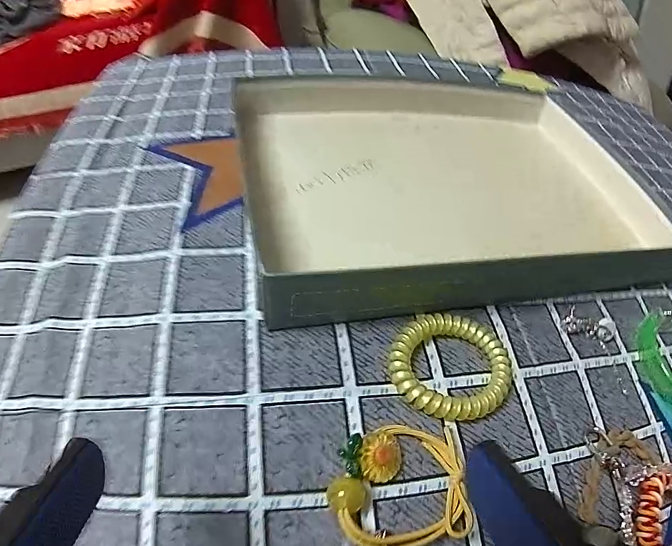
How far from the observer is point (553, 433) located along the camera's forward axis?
6.56 inches

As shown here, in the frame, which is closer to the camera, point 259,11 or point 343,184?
point 343,184

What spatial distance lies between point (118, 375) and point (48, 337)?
4.5 cm

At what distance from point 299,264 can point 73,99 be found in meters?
0.93

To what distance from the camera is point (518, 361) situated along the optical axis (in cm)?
19.1

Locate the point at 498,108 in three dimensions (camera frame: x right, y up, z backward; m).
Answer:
(0.150, 0.151, -0.364)

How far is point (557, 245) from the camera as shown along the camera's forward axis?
25.3 centimetres

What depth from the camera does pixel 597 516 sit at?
0.14 m

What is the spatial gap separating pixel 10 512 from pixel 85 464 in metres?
0.03

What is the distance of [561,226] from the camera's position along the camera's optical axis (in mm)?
267

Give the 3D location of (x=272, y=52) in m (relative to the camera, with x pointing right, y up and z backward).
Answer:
(-0.064, 0.245, -0.441)

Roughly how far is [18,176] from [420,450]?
1.44 meters

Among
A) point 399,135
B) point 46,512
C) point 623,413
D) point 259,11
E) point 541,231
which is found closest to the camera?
point 46,512

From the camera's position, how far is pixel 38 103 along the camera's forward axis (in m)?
0.81

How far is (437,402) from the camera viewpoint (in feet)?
0.54

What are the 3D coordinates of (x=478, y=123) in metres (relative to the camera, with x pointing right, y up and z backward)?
(0.126, 0.131, -0.358)

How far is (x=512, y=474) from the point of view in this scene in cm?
8.7

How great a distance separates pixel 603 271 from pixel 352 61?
33.6 centimetres

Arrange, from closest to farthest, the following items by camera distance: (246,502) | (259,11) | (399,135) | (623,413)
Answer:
(246,502) < (623,413) < (399,135) < (259,11)

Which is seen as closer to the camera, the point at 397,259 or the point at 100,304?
the point at 100,304

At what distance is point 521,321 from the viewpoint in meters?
0.21

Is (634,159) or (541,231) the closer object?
(541,231)

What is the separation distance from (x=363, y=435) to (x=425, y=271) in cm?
7.0
